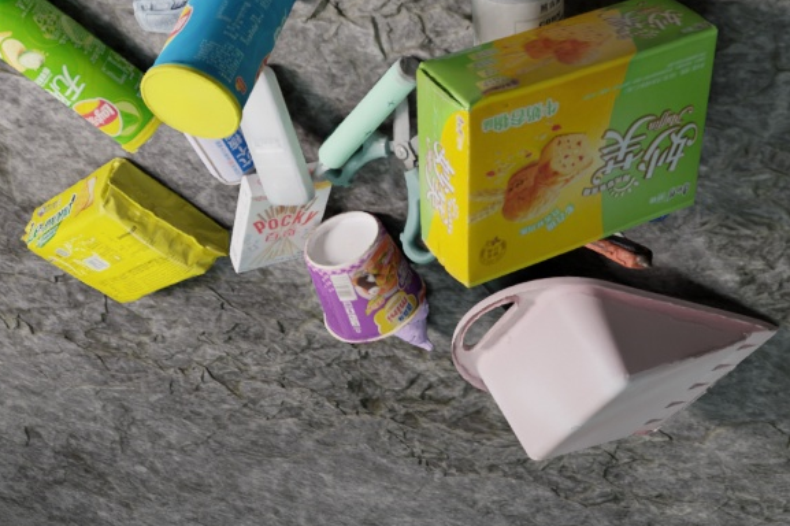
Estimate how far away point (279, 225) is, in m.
1.252
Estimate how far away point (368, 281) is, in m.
1.226
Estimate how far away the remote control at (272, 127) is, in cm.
115.0
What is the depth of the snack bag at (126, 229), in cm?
141.2
